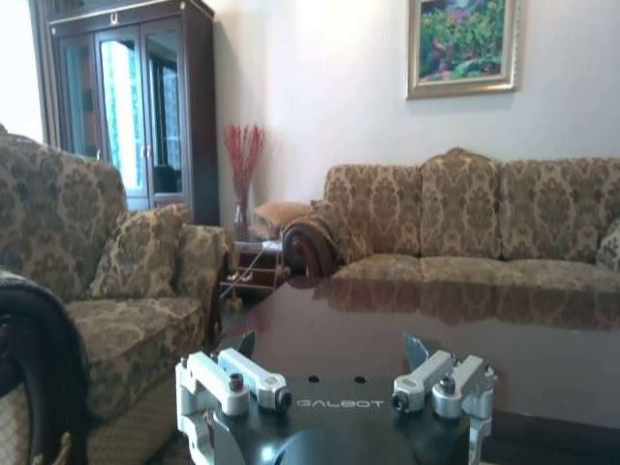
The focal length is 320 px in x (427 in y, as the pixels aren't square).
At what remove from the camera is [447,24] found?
8.089 ft

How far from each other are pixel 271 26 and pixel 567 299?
2686 millimetres

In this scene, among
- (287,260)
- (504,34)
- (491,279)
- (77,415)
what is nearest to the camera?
(77,415)

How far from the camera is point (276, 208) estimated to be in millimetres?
2534

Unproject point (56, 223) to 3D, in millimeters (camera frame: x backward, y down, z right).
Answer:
(-1413, -36, -1150)

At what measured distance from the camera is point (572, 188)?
2.05 metres

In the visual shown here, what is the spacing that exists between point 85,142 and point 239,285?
6.964 ft

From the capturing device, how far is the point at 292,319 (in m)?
1.04

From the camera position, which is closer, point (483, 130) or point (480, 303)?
point (480, 303)

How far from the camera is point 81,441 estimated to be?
906 mm

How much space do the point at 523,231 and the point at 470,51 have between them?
3.671ft

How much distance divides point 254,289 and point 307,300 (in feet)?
3.58

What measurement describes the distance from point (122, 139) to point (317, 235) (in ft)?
7.13

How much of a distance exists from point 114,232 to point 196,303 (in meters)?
0.59

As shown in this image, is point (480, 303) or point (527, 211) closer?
point (480, 303)

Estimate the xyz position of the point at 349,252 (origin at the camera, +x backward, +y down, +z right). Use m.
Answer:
(-2.037, 0.086, 0.236)

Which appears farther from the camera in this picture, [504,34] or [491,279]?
[504,34]

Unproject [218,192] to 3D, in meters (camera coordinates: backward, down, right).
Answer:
(-3.126, -0.312, -0.931)

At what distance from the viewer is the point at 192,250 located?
61.48 inches

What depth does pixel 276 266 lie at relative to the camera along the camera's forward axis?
7.014 ft

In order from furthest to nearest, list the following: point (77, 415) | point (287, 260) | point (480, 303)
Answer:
point (287, 260)
point (480, 303)
point (77, 415)

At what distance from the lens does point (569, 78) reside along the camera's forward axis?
7.501 ft

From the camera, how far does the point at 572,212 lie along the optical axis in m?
2.03
